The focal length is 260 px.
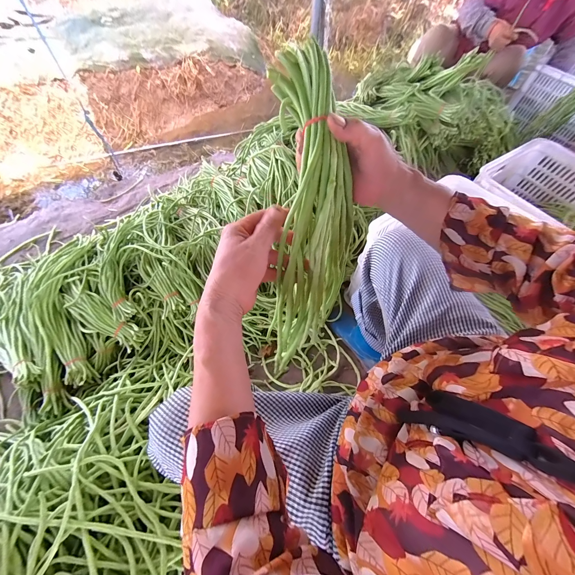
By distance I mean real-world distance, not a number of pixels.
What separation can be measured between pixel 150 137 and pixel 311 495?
2801 mm

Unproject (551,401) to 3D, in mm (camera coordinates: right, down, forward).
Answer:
(178, 77, 175)

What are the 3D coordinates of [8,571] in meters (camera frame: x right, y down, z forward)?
(-0.471, 0.480, 0.440)

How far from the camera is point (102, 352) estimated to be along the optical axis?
71.5 cm

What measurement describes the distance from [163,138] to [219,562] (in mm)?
2860

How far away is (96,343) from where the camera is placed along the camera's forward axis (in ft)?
2.344

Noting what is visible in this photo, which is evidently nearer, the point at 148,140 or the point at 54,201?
the point at 54,201

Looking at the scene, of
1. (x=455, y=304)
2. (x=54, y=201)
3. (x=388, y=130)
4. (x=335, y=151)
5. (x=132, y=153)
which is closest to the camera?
(x=335, y=151)

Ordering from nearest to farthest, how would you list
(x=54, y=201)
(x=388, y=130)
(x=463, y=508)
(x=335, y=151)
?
1. (x=463, y=508)
2. (x=335, y=151)
3. (x=388, y=130)
4. (x=54, y=201)

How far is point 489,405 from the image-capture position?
19.9cm

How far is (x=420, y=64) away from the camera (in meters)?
0.905

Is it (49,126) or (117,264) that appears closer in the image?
(117,264)

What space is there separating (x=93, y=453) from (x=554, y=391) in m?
0.750

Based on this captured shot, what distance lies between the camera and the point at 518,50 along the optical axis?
1188 mm

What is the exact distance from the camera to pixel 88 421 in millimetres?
596

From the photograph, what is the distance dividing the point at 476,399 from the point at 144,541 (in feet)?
2.042

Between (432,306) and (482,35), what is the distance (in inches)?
59.15

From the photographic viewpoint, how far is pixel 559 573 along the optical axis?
0.106m

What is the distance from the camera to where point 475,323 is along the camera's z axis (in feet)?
1.300

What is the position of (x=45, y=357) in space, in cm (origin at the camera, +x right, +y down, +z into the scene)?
(-63.7, 18.4, 68.3)

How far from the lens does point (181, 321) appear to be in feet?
2.399

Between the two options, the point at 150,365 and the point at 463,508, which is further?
the point at 150,365

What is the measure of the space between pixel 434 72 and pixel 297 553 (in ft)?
4.131
